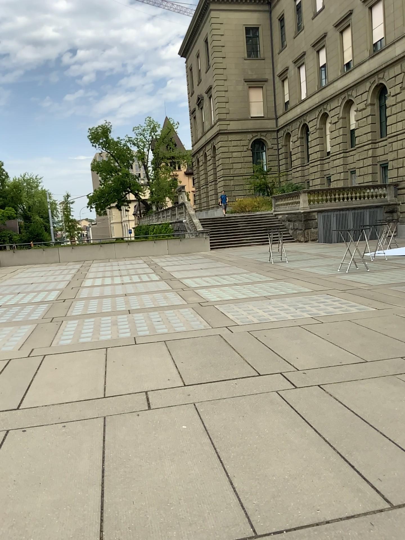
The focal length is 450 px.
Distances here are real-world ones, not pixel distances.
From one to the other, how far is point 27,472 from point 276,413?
1816mm

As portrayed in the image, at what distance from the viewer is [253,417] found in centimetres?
345

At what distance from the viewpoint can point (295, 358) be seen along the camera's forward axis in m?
4.77

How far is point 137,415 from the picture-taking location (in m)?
3.61

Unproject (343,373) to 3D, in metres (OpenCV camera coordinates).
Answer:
(1.34, 1.00, 4.28)

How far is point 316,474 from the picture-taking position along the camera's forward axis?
2639mm

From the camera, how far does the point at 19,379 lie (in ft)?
15.0

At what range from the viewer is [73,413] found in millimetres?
3729

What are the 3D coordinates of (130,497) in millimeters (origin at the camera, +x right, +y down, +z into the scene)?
(-409, 1292, 2529)

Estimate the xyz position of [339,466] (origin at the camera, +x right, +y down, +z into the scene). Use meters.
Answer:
(0.82, 1.20, 2.71)

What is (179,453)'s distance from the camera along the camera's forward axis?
2.97 metres

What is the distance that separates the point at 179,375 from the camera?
4.45 meters

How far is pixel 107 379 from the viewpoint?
14.6ft

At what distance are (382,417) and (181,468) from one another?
1.56m
